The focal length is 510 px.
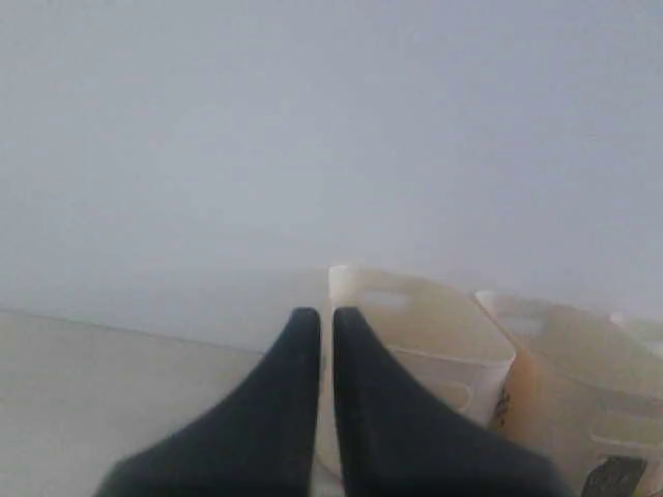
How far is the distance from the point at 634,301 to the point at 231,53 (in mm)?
628

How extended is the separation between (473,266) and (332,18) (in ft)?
1.19

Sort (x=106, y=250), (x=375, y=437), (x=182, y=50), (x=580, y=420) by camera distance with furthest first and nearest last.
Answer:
(x=106, y=250)
(x=182, y=50)
(x=580, y=420)
(x=375, y=437)

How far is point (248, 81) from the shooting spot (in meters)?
0.61

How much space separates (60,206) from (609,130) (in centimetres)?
69.3

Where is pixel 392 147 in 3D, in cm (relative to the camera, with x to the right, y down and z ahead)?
(7.8, -9.7, 63.7)

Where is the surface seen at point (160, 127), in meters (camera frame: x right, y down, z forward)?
(-0.206, -0.119, 0.623)

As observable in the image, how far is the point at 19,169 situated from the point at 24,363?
0.23 metres

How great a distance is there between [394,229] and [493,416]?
0.814 ft

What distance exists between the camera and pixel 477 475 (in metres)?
0.05

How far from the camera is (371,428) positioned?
0.06 meters

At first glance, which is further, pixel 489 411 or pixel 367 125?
pixel 367 125

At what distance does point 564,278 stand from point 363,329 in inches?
26.44

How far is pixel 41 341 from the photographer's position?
63.1 cm

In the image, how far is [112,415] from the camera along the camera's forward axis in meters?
0.51

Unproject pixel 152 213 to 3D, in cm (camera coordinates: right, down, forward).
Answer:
(-22.4, -1.5, 65.0)

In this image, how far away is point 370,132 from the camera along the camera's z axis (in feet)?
2.07

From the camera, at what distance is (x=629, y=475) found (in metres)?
0.48

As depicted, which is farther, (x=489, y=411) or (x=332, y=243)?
(x=332, y=243)

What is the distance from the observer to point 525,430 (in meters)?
0.49

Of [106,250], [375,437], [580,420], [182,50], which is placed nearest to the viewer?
[375,437]

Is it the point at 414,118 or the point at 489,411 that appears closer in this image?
the point at 489,411

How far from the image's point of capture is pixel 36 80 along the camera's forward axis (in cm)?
60.6
